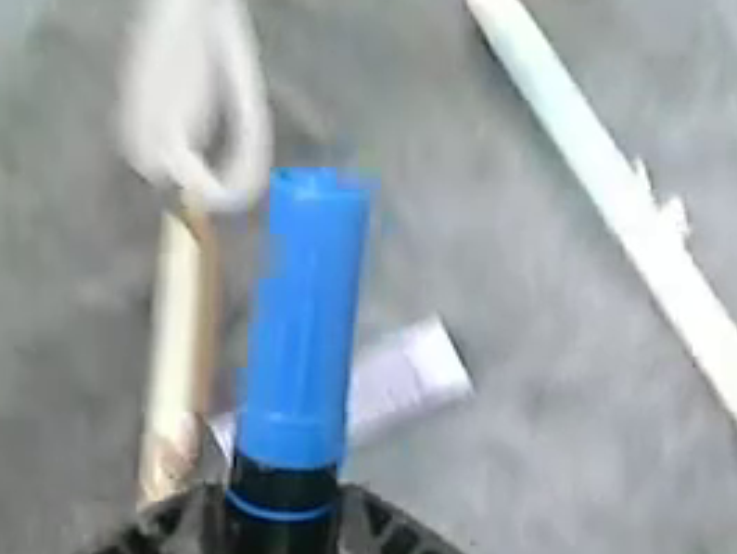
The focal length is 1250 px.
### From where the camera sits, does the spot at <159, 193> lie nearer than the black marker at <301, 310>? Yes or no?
no

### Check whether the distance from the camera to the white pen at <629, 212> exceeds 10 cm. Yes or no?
yes

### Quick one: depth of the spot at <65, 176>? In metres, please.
0.315 m

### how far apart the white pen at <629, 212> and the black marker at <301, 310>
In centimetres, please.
21.2 cm

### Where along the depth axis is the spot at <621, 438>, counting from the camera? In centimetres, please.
31.9 cm

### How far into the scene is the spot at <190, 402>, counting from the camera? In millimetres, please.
305 mm

